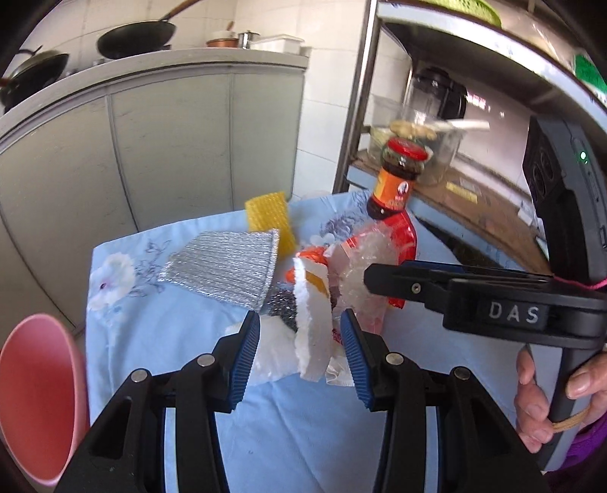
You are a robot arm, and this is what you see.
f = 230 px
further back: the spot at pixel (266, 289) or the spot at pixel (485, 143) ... The spot at pixel (485, 143)
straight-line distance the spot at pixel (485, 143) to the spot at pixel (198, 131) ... 0.92 metres
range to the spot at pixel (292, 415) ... 0.16 metres
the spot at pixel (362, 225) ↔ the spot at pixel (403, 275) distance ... 0.25 metres
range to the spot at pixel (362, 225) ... 0.36 metres
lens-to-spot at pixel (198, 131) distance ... 0.60 metres
